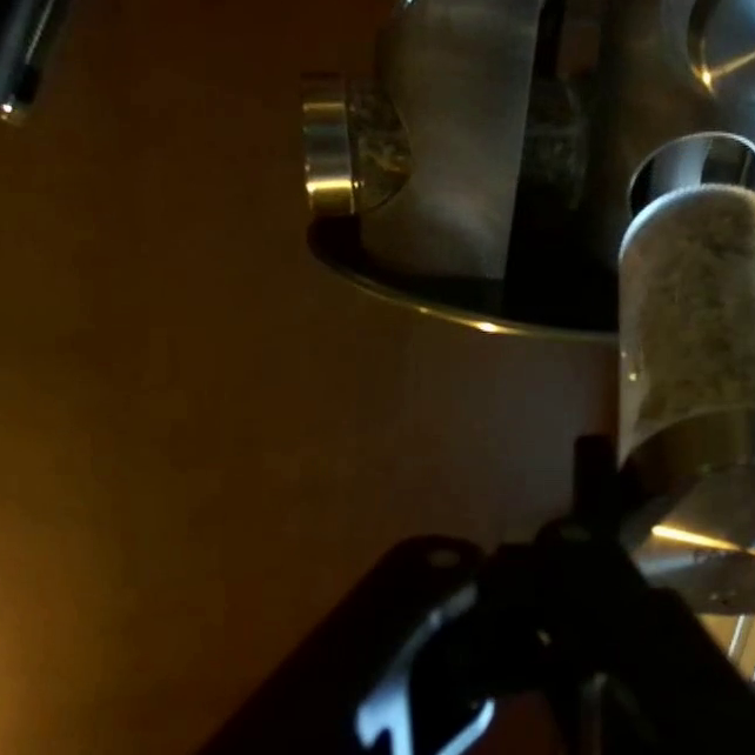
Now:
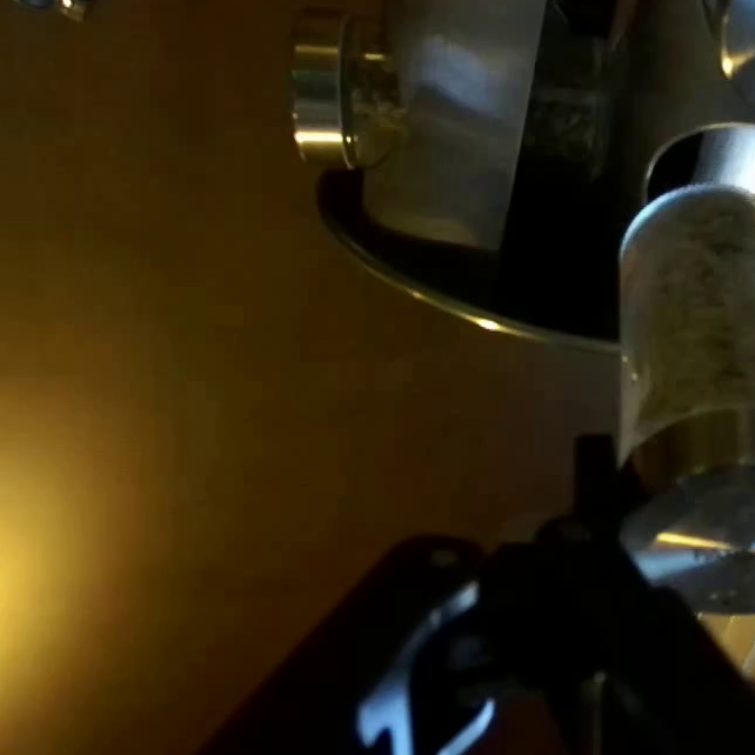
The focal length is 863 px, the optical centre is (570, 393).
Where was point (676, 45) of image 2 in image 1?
[647, 69]
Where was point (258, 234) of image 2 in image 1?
[197, 327]
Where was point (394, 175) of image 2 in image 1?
[399, 212]
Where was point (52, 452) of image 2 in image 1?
out of view
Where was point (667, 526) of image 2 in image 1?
moved
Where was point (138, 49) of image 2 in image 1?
[71, 155]
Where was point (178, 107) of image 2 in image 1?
[112, 208]
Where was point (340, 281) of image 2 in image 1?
[281, 366]
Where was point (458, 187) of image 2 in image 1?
[463, 214]
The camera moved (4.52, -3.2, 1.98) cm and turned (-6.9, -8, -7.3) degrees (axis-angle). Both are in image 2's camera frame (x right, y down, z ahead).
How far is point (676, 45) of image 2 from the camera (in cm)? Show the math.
Match in image 1: (647, 69)
Lens distortion: small
Corrected for the turn = (647, 69) rotated by (6.9, 8, 7.3) degrees = (830, -45)
Shift in x = 830 - 676 = 154 px
Pixels from centre = 830 - 570 = 260 px
Depth = (focal length * move right - pixels from centre * move ahead) / shift = (863 * 4.52 - 260 * 1.98) / 154 = (3900.76 - 514.8) / 154 = 3385.96 / 154 = 22.0 cm
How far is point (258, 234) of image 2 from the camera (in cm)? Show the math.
Match in image 1: (197, 327)
Lens distortion: small
Corrected for the turn = (197, 327) rotated by (6.9, 8, 7.3) degrees = (344, 188)
Shift in x = 344 - 258 = 86 px
Pixels from centre = 344 - 570 = -226 px
Depth = (focal length * move right - pixels from centre * move ahead) / shift = (863 * 4.52 - (-226) * 1.98) / 86 = (3900.76 - (-447.48)) / 86 = 4348.24 / 86 = 50.6 cm
